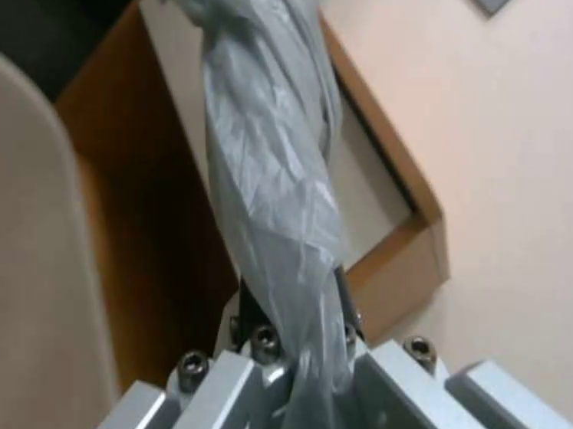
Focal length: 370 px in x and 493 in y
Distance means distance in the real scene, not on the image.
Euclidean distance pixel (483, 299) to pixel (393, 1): 416 millimeters
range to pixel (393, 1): 694 millimeters
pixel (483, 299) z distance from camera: 563 millimeters
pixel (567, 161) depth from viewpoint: 552 millimeters
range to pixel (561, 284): 531 millimeters
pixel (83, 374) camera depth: 178 millimeters
